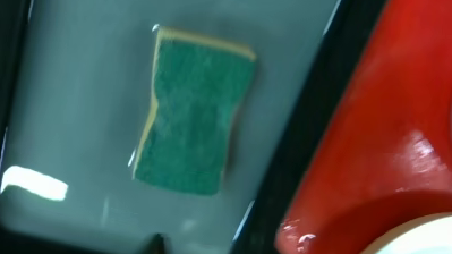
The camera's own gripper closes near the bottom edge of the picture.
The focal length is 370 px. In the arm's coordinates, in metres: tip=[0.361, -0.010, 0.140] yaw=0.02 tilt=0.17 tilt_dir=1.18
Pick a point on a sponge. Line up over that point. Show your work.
Sponge: at (203, 74)
Spot straight below the gripper: (196, 119)
Offset right in the image ≈ 0.004 m
Offset up in the image ≈ 0.026 m
Image right, in the arm's axes = (cos(yaw), sin(yaw)) = (cos(0.02), sin(0.02)) = (1.000, 0.020)
Image up, in the arm's axes = (-sin(yaw), cos(yaw)) = (-0.020, 1.000)
Move = offset right * image right + offset up * image up = 0.004 * (1.000, 0.020) + 0.026 * (-0.020, 1.000) = (0.003, 0.026) m
Target = tip + move = (0.361, -0.010) + (0.003, 0.026) = (0.364, 0.016) m
Distance to move = sqrt(0.003^2 + 0.026^2) = 0.026 m
Lined up to begin with (within 0.02 m)? 0.026 >= 0.02, so no
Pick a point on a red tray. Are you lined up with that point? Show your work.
Red tray: at (386, 178)
Spot straight below the gripper: (196, 119)
Offset right in the image ≈ 0.137 m
Offset up in the image ≈ -0.055 m
Image right, in the arm's axes = (cos(yaw), sin(yaw)) = (cos(0.02), sin(0.02)) = (1.000, 0.020)
Image up, in the arm's axes = (-sin(yaw), cos(yaw)) = (-0.020, 1.000)
Move = offset right * image right + offset up * image up = 0.137 * (1.000, 0.020) + (-0.055) * (-0.020, 1.000) = (0.138, -0.052) m
Target = tip + move = (0.361, -0.010) + (0.138, -0.052) = (0.499, -0.062) m
Distance to move = sqrt(0.138^2 + (-0.052)^2) = 0.147 m
Lined up (within 0.02 m)? 0.147 >= 0.02, so no
